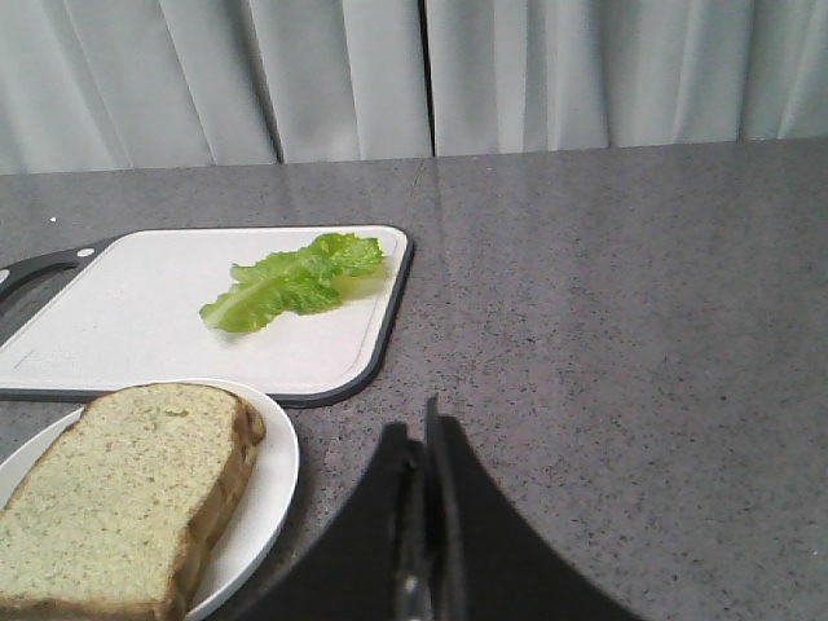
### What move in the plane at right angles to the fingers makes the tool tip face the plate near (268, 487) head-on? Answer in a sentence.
Move 8.2 centimetres to the left and 15.1 centimetres down.

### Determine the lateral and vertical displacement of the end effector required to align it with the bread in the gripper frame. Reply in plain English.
15.1 centimetres to the left and 13.5 centimetres down, then it's aligned.

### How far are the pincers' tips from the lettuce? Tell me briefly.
Something like 41.1 centimetres.

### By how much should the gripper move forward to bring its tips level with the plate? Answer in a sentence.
It's 19.4 centimetres.

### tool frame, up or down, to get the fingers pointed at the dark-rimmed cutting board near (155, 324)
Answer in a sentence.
In the gripper's frame, pointing straight at the dark-rimmed cutting board near (155, 324) requires the gripper to move down.

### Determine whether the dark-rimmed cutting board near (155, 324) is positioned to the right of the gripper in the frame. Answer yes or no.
no

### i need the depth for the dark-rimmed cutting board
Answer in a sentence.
It's 51.2 centimetres away.

